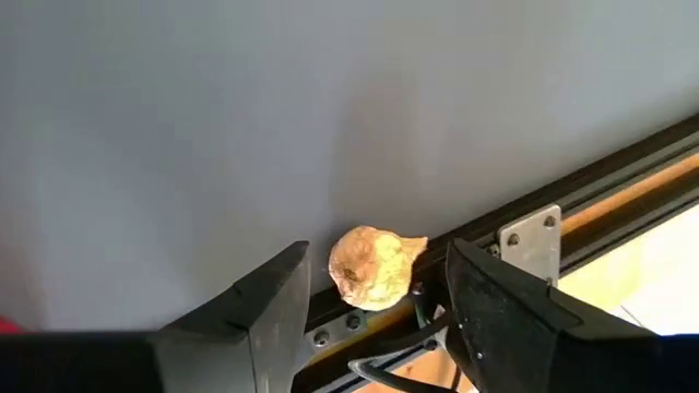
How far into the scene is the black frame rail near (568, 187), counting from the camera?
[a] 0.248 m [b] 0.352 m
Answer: [a] 0.248 m
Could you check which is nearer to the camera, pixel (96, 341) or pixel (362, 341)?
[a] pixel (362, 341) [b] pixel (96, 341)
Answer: [b] pixel (96, 341)
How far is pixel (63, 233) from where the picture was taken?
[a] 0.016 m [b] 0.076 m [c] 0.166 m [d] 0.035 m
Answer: [c] 0.166 m
